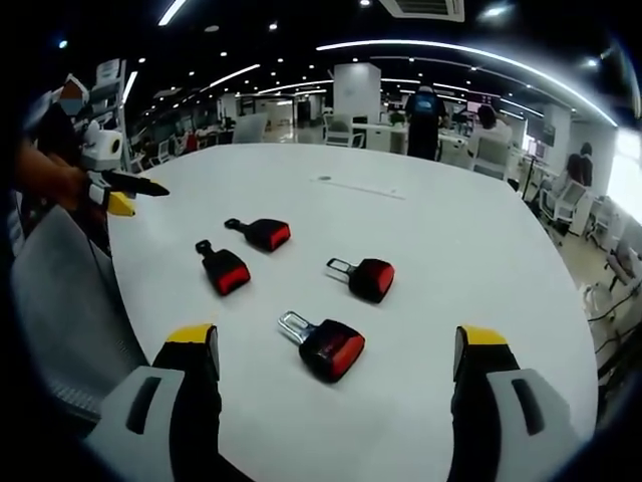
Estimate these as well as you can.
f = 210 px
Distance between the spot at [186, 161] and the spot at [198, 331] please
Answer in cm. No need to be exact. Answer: I'd say 158 cm.
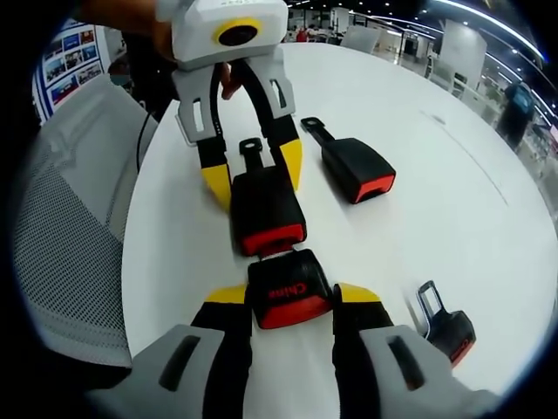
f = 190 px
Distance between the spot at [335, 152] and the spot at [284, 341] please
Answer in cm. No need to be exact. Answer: I'd say 17 cm.
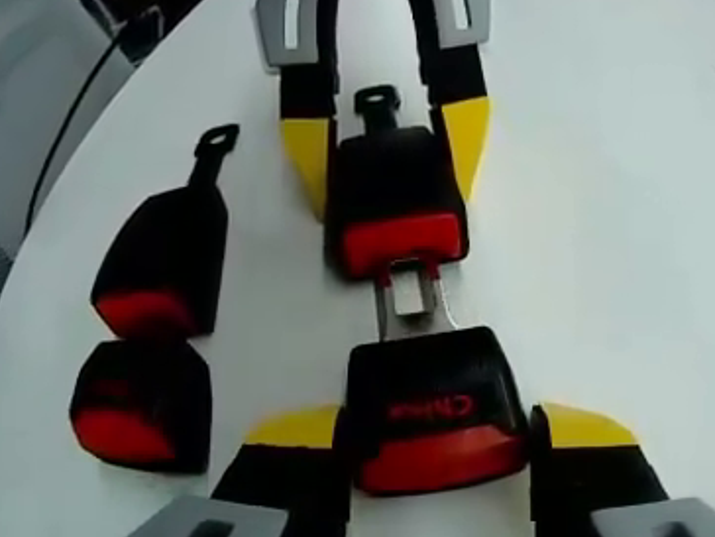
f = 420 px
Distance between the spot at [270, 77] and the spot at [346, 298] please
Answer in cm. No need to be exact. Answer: I'd say 23 cm.
